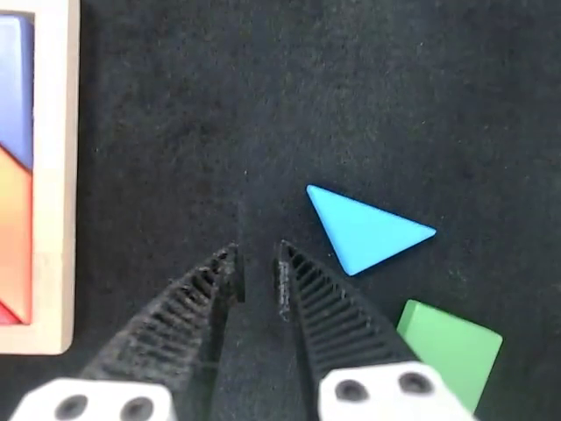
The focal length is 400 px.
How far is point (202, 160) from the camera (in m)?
0.141
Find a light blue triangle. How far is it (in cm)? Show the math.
Location: (368, 229)
Endpoints: (348, 275), (372, 206)
Size in the image = sqrt((372 - 348)**2 + (275 - 206)**2) = 73 px
Physical size ~ 2.5 cm
Distance from the camera = focal length * physical size / size in the image = 400 * 2.5 / 73 = 13.7 cm
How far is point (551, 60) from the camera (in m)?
0.149
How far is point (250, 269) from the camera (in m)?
0.144
